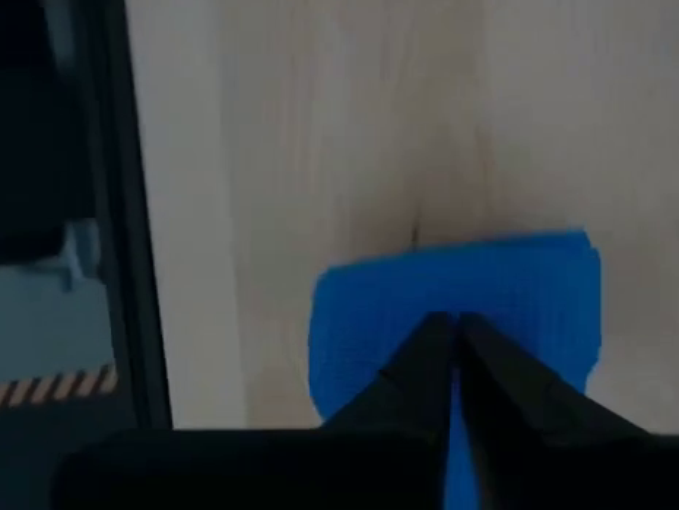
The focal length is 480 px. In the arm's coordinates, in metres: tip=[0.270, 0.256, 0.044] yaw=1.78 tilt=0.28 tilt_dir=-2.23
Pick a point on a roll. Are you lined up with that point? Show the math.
Roll: pixel (374, 300)
Going straight down, the gripper lands at: (466, 287)
Error right in the picture ~ -0.019 m
Error up in the picture ~ 0.005 m (measured in the arm's xy plane; from this camera angle, the point appears below the landing spot)
Picture right, in the arm's axes = (cos(yaw), sin(yaw)) = (cos(1.78), sin(1.78)) = (-0.208, 0.978)
Picture up, in the arm's axes = (-sin(yaw), cos(yaw)) = (-0.978, -0.208)
Move = error right * picture right + error up * picture up = -0.019 * (-0.208, 0.978) + 0.005 * (-0.978, -0.208) = (-0.001, -0.020) m
Target = tip + move = (0.270, 0.256) + (-0.001, -0.020) = (0.269, 0.236) m
Length of the move = sqrt((-0.001)**2 + (-0.020)**2) = 0.02002 m
Lined up (within 0.02 m)? 0.02002 >= 0.02, so no
